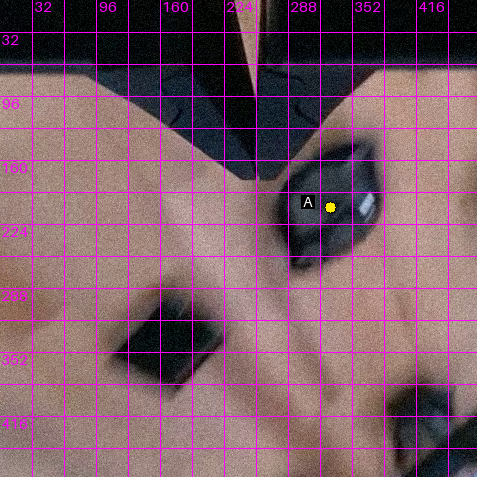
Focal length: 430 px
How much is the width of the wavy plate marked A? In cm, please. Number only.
7.9
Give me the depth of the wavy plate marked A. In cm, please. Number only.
30.1
